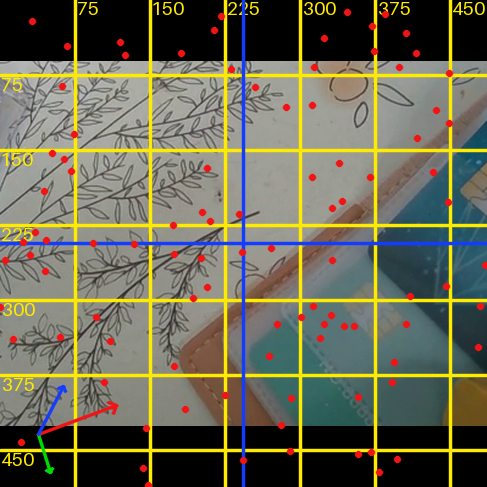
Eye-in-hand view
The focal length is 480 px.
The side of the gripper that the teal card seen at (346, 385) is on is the right.
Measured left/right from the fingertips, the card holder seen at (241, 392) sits 6 millimetres to the right.
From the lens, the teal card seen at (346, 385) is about 100 millimetres away.
